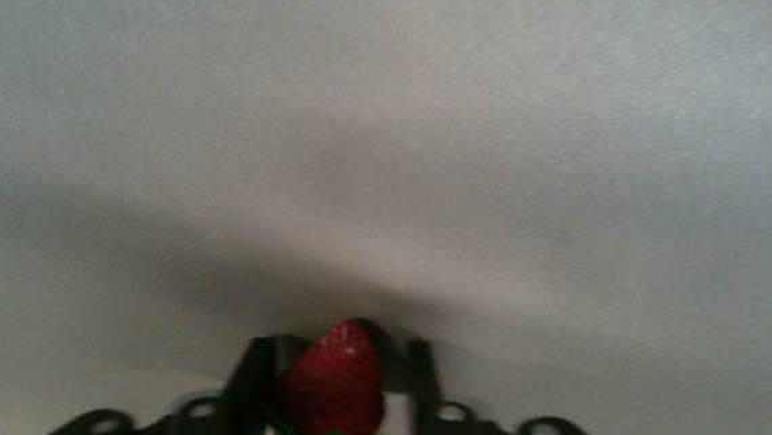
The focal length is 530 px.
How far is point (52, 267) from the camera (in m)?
0.152
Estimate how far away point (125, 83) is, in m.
0.137
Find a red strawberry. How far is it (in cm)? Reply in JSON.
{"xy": [331, 389], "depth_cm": 13.6}
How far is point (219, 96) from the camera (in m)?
0.137
